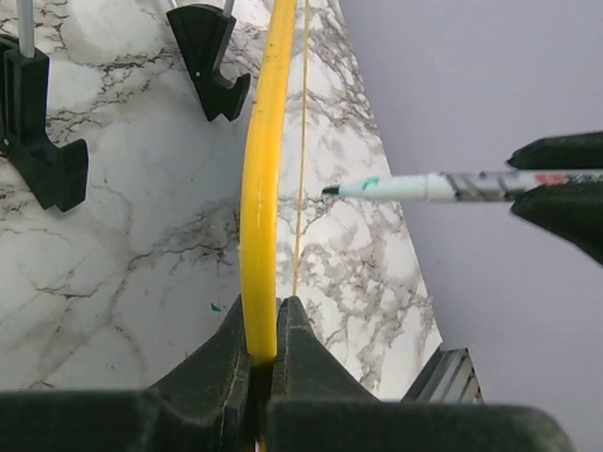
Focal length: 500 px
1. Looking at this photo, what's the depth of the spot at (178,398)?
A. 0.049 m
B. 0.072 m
B.
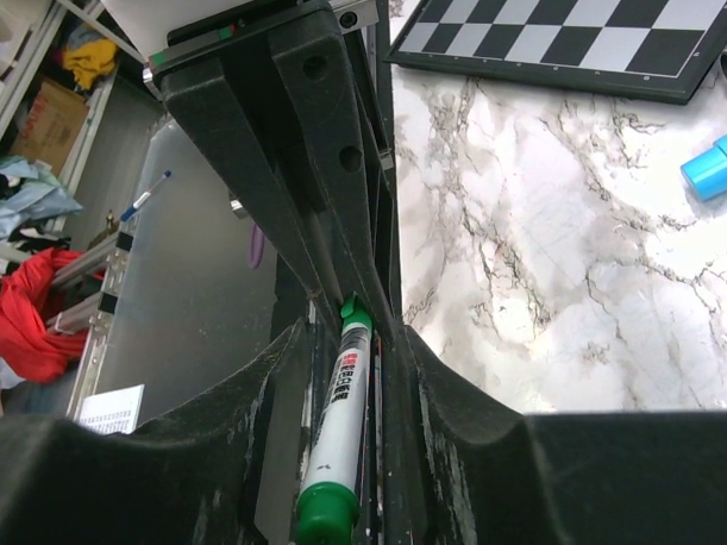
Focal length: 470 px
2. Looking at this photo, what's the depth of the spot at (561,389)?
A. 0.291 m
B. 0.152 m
A.
